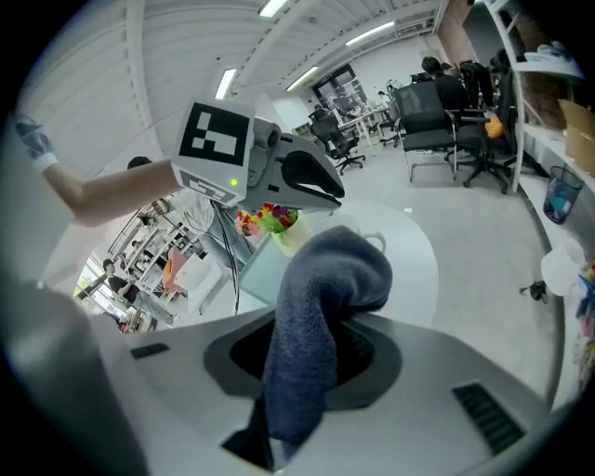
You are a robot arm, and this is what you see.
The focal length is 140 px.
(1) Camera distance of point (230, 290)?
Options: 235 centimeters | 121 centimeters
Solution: 121 centimeters
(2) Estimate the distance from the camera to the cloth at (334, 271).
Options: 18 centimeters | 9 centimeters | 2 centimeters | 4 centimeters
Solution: 9 centimeters
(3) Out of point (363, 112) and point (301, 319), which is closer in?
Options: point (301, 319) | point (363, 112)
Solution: point (301, 319)
